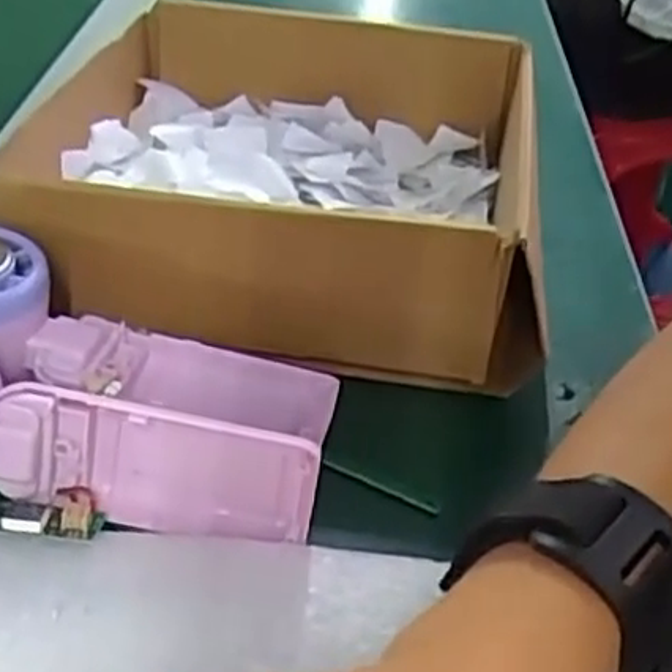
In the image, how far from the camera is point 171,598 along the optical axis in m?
0.300

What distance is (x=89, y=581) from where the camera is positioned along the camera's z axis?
0.987ft

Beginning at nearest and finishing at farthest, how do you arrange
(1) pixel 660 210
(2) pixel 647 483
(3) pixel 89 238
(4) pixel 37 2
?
(2) pixel 647 483 < (3) pixel 89 238 < (4) pixel 37 2 < (1) pixel 660 210

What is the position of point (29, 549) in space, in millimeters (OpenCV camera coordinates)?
(-95, 66, 307)

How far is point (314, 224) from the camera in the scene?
0.359 m

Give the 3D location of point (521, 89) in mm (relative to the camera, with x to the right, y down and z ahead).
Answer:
(94, -126, 510)

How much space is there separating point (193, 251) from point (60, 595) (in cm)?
13.7

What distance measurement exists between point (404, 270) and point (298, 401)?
6.3 cm

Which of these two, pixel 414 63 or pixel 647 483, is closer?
pixel 647 483

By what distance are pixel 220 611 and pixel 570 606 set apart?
0.107m

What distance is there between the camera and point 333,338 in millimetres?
394

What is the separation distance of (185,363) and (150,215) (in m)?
0.058

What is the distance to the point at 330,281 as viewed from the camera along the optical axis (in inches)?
14.73

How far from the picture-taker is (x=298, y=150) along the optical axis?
508 mm

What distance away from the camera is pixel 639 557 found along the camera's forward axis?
257 mm

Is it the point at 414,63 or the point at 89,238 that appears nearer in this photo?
the point at 89,238

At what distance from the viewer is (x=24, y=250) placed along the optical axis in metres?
0.366

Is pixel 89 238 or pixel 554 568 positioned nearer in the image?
pixel 554 568

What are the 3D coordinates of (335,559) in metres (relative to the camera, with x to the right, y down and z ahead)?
(0.000, 0.070, 0.315)

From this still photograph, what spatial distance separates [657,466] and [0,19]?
1061 mm

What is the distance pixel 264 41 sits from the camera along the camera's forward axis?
533 mm

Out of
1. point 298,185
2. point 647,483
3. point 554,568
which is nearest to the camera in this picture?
point 554,568

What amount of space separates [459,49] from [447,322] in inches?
7.84
